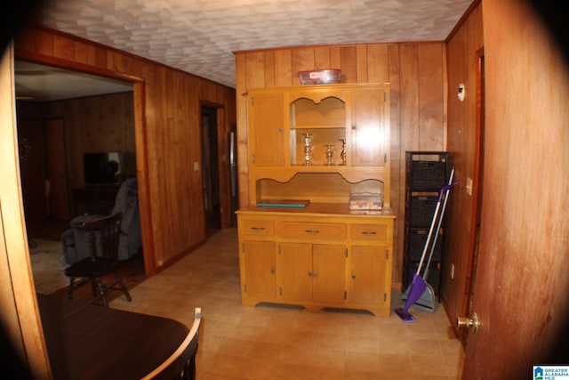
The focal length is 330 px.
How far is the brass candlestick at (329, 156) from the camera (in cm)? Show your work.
Edge pixels: (329, 144), (329, 165)
True size ≈ 19.7 cm
Size in pixels = 165 - 144 = 21 px
Depth = focal length · true size / size in pixels = 330 · 19.7 / 21 = 309.6 cm
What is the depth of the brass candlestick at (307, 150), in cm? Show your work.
Edge pixels: (307, 132), (308, 165)
True size ≈ 32.3 cm
Size in pixels = √((308 - 307)² + (165 - 132)²) = 33 px
Depth = focal length · true size / size in pixels = 330 · 32.3 / 33 = 323.0 cm
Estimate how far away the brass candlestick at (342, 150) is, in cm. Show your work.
Edge pixels: (342, 138), (344, 165)
True size ≈ 25.6 cm
Size in pixels = √((344 - 342)² + (165 - 138)²) = 27 px
Depth = focal length · true size / size in pixels = 330 · 25.6 / 27 = 312.9 cm
